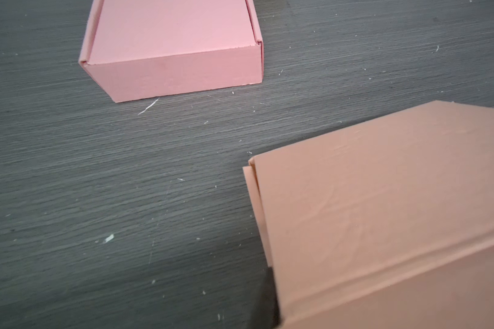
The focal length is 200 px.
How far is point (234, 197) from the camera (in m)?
0.17
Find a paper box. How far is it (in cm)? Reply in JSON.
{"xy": [168, 41], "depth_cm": 18.4}
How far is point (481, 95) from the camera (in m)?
0.22
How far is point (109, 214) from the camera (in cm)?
15.8
